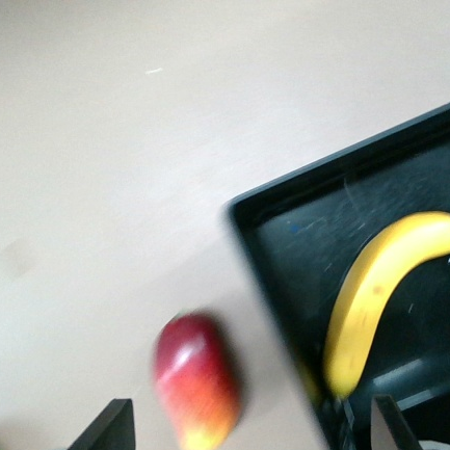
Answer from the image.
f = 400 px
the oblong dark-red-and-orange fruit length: 114 millimetres
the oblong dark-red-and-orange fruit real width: 65 millimetres
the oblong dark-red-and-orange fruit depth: 321 millimetres
